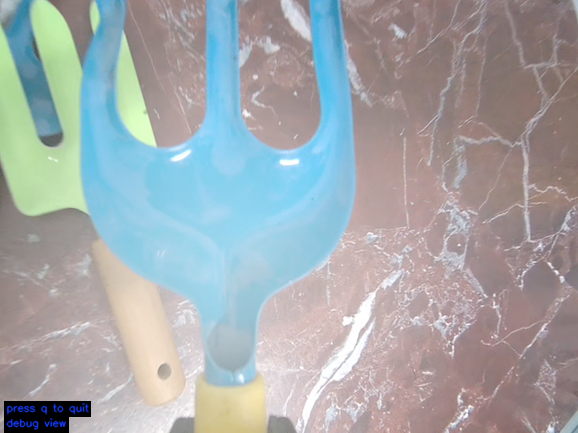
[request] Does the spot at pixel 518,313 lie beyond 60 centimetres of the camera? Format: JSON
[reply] {"value": false}
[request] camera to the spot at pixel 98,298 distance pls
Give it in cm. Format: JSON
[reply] {"value_cm": 16}
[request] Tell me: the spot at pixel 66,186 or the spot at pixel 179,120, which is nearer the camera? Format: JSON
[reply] {"value": "spot at pixel 66,186"}
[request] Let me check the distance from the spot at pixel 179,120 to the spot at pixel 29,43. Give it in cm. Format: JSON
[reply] {"value_cm": 8}
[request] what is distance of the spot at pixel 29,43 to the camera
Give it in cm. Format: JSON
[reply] {"value_cm": 14}
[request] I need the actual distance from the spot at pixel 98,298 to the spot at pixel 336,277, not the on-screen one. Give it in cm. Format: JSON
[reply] {"value_cm": 14}
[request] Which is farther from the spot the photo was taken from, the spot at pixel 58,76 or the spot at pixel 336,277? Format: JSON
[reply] {"value": "spot at pixel 336,277"}
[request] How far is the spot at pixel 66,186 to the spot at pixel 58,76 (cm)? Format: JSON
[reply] {"value_cm": 5}
